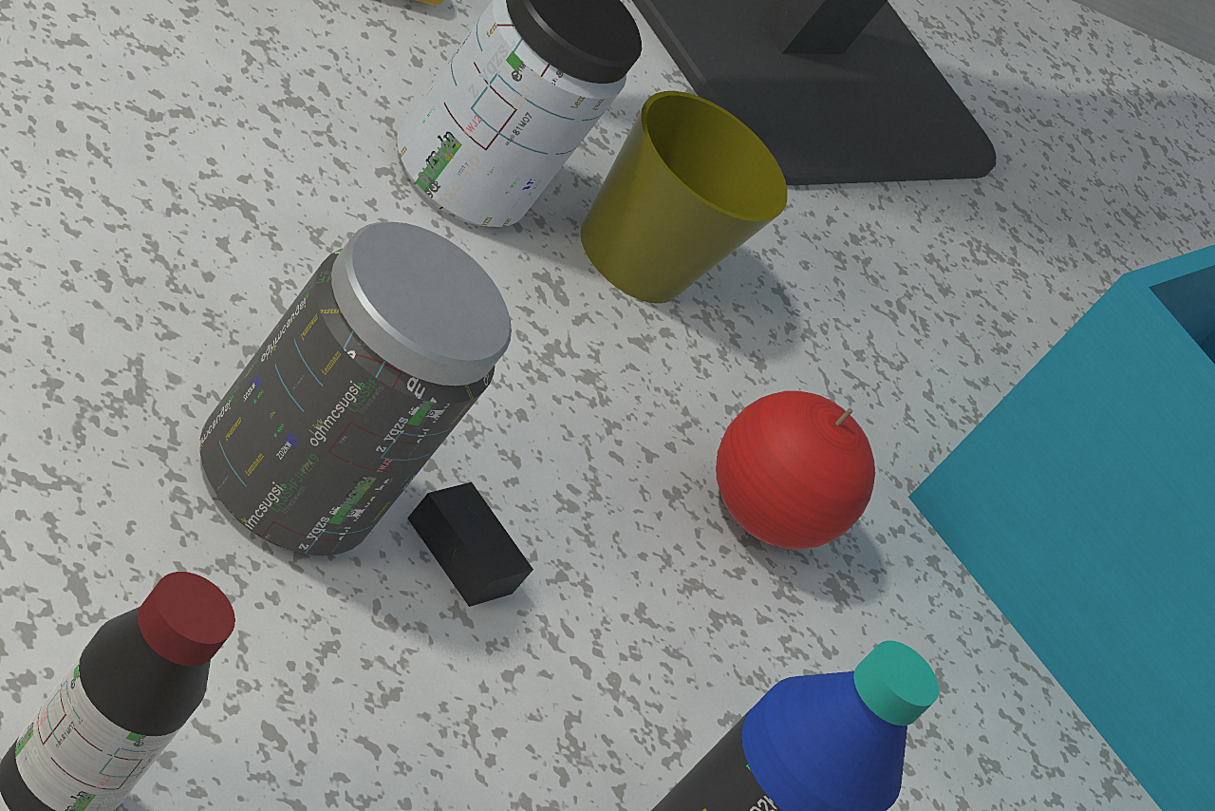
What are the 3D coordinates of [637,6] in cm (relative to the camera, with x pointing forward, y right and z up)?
(167.9, 1.6, 22.0)

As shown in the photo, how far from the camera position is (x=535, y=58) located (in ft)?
4.573

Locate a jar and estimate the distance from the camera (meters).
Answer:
[355,388], 1.174 meters

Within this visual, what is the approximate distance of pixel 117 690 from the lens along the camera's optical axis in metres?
1.026

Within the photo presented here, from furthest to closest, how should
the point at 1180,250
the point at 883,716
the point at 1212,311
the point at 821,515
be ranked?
the point at 1180,250 → the point at 1212,311 → the point at 821,515 → the point at 883,716

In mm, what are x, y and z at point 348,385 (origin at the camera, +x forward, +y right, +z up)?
(1174, -100, 8)

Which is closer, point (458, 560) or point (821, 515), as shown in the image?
point (458, 560)

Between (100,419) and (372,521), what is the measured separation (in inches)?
4.61

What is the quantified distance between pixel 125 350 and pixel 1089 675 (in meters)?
0.503

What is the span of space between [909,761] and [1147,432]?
19.4 cm

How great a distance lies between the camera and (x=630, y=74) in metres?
1.631

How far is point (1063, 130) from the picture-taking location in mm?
1874

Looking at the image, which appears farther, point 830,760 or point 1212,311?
point 1212,311

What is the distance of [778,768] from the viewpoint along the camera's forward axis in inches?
45.21

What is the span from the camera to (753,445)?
1.384 m

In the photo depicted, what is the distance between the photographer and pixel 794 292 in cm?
158.0

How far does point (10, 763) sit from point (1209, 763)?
617 mm

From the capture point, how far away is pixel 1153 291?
4.715 ft
